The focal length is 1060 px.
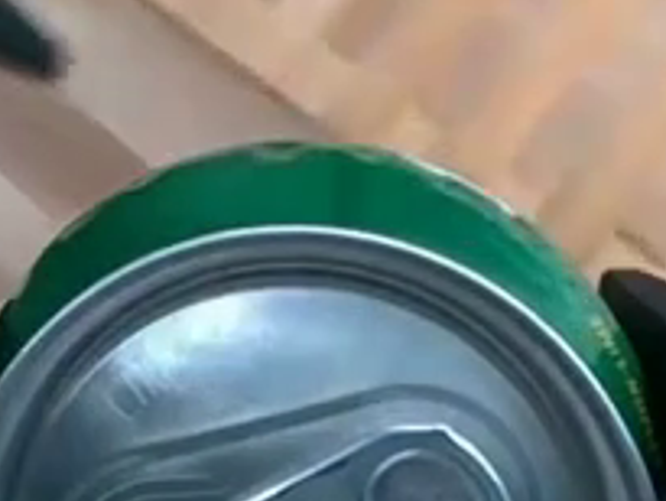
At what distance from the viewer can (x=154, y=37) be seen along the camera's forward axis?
0.44m

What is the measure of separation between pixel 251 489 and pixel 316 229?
0.02 metres

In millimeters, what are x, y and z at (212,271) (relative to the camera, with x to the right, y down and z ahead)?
(-10, 1, 83)

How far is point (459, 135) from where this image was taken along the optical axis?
24.7 cm

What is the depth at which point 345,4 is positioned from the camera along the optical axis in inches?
10.03

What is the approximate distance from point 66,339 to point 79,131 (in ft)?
1.22

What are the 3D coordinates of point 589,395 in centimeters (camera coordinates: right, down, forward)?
(2.0, 1.1, 8.7)

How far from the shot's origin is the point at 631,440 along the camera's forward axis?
8.7 cm

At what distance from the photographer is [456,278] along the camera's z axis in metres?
0.09

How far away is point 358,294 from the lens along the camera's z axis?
0.281 ft

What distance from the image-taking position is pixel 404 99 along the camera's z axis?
249mm

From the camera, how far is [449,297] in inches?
3.39

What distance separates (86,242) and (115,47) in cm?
37.5

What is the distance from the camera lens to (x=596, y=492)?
87 millimetres

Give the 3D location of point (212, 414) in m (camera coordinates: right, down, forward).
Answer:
(-0.010, 0.013, 0.084)
